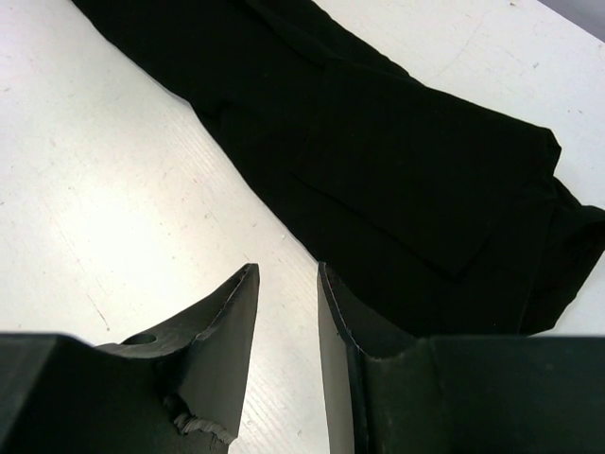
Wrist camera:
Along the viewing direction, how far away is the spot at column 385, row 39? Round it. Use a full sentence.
The estimated depth of the spot at column 385, row 39 from the camera is 15 inches.

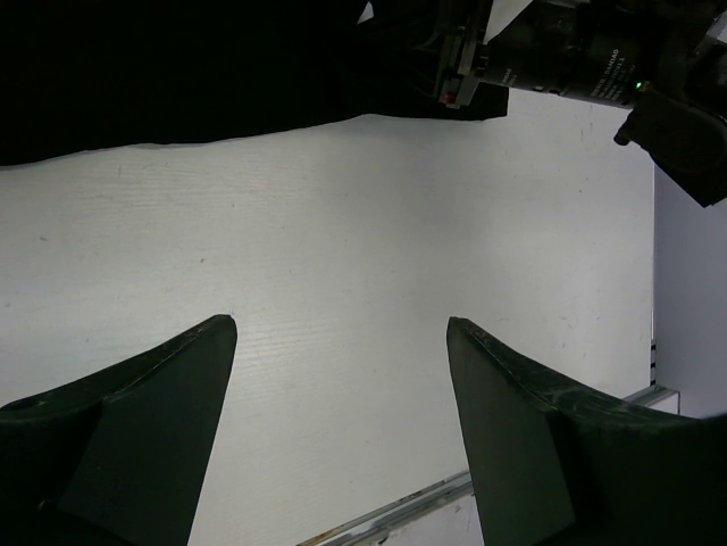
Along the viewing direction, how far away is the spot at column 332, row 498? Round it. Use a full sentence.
The estimated depth of the spot at column 332, row 498 from the camera is 15 inches.

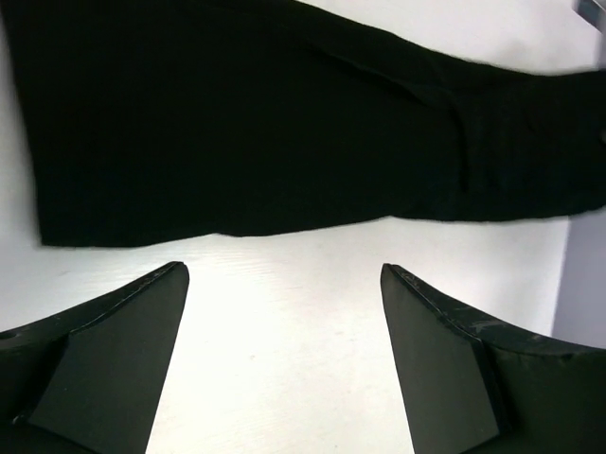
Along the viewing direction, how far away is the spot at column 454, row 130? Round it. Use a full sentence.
The estimated depth of the spot at column 454, row 130 from the camera is 16 inches.

